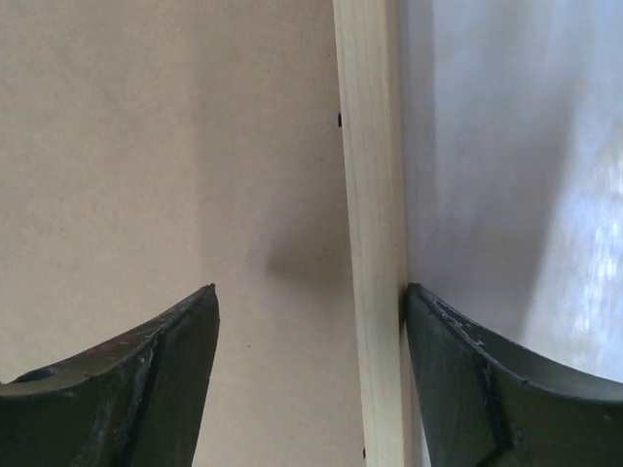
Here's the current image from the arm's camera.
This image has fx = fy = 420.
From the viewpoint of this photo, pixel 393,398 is 0.15m away.
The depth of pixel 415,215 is 0.14m.
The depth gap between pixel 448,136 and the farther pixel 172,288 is 0.06m.
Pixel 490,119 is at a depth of 0.12m.
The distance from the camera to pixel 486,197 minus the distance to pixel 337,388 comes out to -0.04m.
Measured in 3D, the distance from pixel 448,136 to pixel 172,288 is 0.13m.
